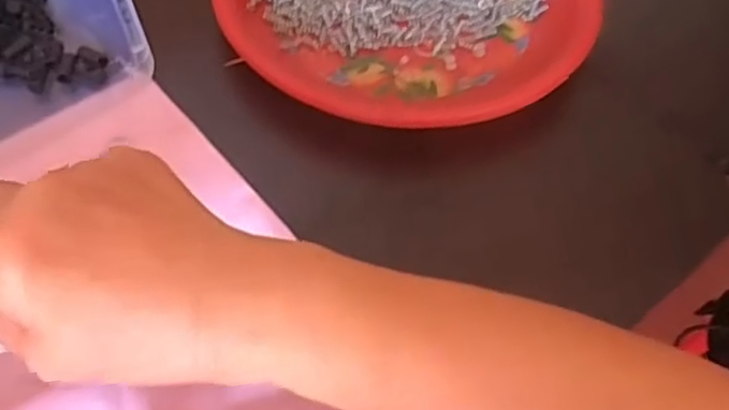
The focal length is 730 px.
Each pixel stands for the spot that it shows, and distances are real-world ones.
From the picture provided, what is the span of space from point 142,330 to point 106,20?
22.4 cm

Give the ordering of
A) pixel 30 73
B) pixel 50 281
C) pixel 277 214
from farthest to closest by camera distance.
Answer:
1. pixel 30 73
2. pixel 277 214
3. pixel 50 281

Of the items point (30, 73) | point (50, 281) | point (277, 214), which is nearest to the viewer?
point (50, 281)

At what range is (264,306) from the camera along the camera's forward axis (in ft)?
0.844

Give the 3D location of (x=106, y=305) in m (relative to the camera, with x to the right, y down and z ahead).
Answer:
(-0.086, 0.033, 0.245)

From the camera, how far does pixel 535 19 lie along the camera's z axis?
18.16 inches

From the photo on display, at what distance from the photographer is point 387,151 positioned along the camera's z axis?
41.9 cm

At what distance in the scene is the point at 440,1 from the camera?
0.462 meters

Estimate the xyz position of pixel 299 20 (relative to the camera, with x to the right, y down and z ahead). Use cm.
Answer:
(-4.1, -11.6, 44.9)

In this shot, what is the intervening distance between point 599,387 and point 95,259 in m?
0.188

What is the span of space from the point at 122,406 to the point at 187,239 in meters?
0.090

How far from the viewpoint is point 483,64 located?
0.443 metres

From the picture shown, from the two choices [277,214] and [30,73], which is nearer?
[277,214]

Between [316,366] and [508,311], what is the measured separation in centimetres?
8.0

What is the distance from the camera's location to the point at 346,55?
1.446ft

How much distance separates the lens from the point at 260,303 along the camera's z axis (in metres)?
0.257

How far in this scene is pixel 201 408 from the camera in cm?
31.3

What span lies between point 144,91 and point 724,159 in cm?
33.9

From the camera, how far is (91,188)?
0.263m

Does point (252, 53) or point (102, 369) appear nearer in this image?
point (102, 369)

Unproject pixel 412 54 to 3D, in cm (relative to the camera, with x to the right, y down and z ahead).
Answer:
(3.0, -9.4, 44.3)

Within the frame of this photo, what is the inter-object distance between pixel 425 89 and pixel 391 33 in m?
0.046
